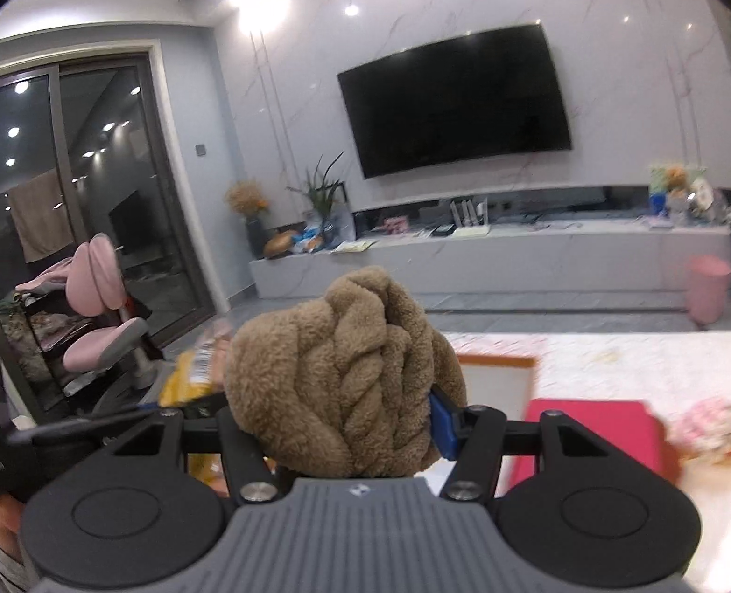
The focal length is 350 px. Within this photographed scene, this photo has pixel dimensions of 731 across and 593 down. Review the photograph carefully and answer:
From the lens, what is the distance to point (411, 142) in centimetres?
172.6

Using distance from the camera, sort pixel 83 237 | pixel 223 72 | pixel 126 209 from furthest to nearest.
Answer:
pixel 223 72 > pixel 126 209 > pixel 83 237

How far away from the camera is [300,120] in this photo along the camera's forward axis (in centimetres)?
206.9

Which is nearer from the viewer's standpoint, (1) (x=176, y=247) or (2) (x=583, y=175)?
(2) (x=583, y=175)

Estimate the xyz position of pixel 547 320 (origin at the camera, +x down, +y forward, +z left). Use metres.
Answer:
(0.097, 1.343, -0.772)

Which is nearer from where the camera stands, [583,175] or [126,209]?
[583,175]

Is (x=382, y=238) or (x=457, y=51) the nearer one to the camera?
(x=457, y=51)

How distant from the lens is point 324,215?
212.9cm

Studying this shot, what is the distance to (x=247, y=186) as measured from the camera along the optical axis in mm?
2291

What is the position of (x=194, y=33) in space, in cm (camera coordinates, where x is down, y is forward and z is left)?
(-210.5, 193.9, 134.2)

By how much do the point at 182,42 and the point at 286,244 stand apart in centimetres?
188.2

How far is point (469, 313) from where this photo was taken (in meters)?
1.582

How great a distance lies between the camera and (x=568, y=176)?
4.917 ft

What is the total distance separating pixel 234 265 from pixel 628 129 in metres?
2.705

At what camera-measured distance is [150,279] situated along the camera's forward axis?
6.931 ft

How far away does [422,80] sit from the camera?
153.4 cm

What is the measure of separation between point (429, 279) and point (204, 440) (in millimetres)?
1821

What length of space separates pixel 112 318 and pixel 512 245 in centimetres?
201.6

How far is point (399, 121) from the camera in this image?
5.574 feet

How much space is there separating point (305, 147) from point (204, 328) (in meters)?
1.403

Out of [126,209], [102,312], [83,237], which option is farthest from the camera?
[126,209]

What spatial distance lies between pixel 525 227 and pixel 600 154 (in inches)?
23.03

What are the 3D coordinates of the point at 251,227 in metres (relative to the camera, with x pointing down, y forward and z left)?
(-0.502, 2.401, 0.814)
